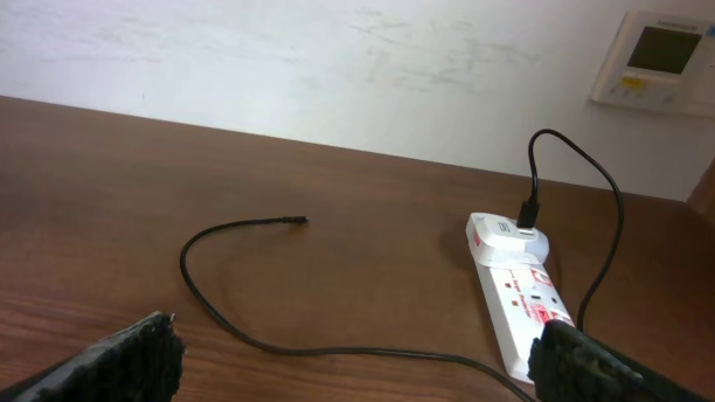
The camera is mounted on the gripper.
The estimated depth of the socket near x=516, y=292 from the camera is 13.2 in.
Seen from the camera, the wall panel near x=660, y=57 lies at a depth of 20.2 in.
The surface at x=165, y=80 lies at roughly 22.9 in from the camera.
The distance from the camera to the surface at x=570, y=359 comes out to 3.2 in.
Depth-wise, the surface at x=568, y=44 exceeds the surface at x=229, y=293 by 7.9 in.
The estimated depth of the surface at x=12, y=270 from the camera is 12.3 in.
The surface at x=228, y=22 appears at a camera distance of 21.1 in.
The surface at x=252, y=214 appears at a camera distance of 16.9 in.
